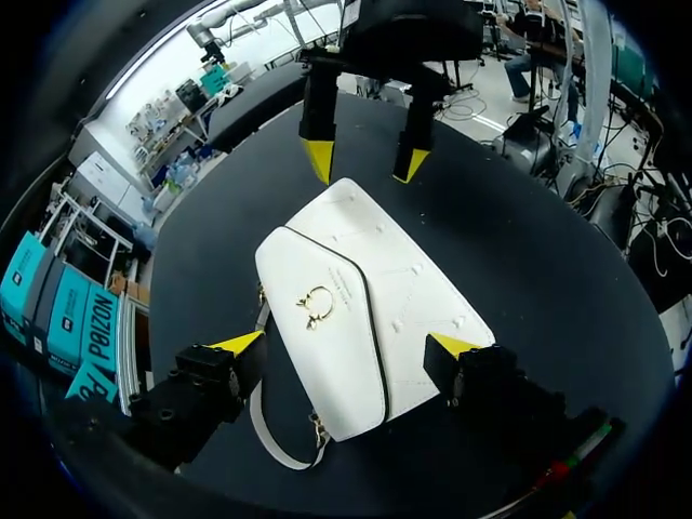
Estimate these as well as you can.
What's the depth of the spot at (391, 324) in this frame? Use cm.
=> 14.9 centimeters.
What's the depth of the spot at (316, 186) in this frame? Use cm.
=> 33.2 centimeters.
What's the depth of the spot at (240, 188) in this frame? Use cm.
=> 43.2 centimeters.
What's the depth of the spot at (269, 168) in this frame? Use cm.
=> 42.2 centimeters.
What's the depth of the spot at (322, 404) in this frame? Use cm.
=> 14.4 centimeters.
What's the depth of the spot at (375, 110) in this frame? Use cm.
=> 38.8 centimeters.
How far off is the spot at (217, 267) from whoever took this picture? Use cm.
=> 33.7 centimeters.
Kindly provide the distance between the spot at (391, 324) and the spot at (240, 188). Use cm.
=> 42.4 centimeters.
